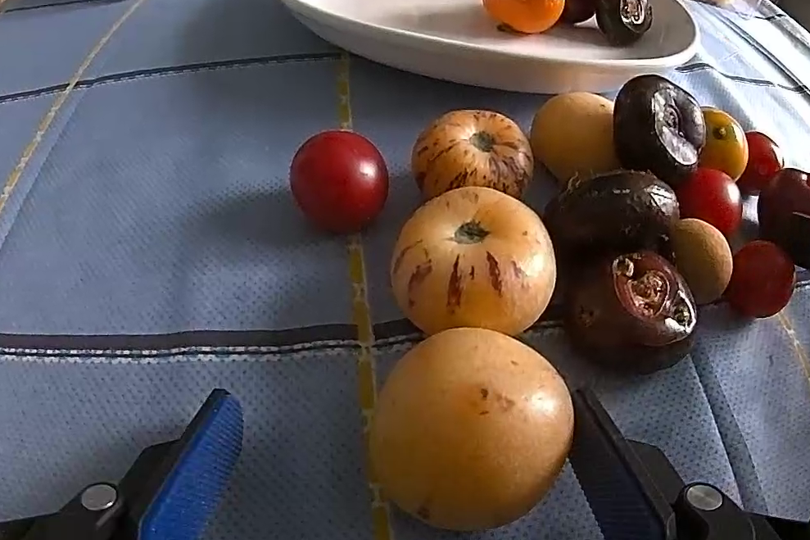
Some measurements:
Which way, rightward or leftward in the camera's view, must the red tomato located at <340, 172> be slid to knock into the tan round fruit located at <472, 427>? Answer: rightward
Would a leftward swipe starting at the tan round fruit located at <472, 427>, as seen by the camera, head toward the red tomato located at <340, 172>? Answer: yes
First claim: the yellow fruit located at <572, 134> is closer to the camera than the tan round fruit located at <472, 427>. Second claim: the tan round fruit located at <472, 427> is closer to the camera than the yellow fruit located at <572, 134>. Which should be rejected, the first claim or the second claim? Answer: the first claim
Pulled directly away from the camera, would the yellow fruit located at <572, 134> lead the way ahead of the tan round fruit located at <472, 427>? Answer: yes
